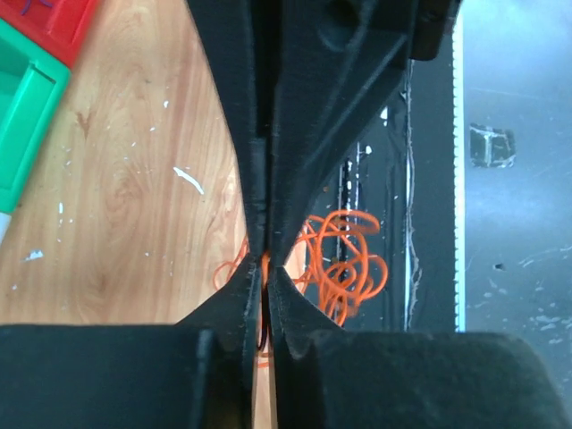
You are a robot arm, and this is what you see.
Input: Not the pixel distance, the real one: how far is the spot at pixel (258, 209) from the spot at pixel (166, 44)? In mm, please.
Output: 296 millimeters
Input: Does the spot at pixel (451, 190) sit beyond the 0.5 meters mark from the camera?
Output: no
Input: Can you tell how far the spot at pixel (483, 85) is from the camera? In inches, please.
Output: 17.0 inches
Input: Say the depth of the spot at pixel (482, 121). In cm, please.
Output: 42.5 centimeters
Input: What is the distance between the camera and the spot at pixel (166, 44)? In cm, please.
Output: 34.7 centimeters
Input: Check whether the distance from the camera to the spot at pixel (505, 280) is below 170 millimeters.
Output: no
